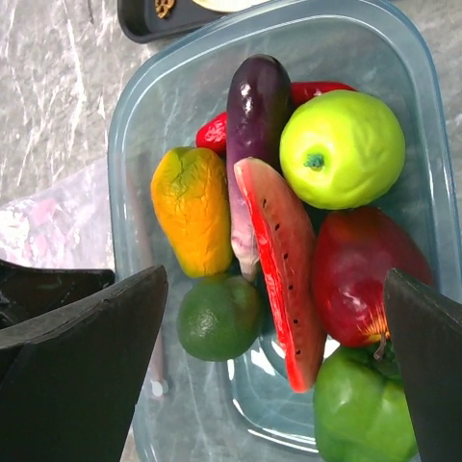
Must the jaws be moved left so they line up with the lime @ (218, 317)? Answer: yes
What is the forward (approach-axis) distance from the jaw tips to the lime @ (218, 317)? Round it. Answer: about 5cm
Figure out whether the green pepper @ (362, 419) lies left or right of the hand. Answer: right
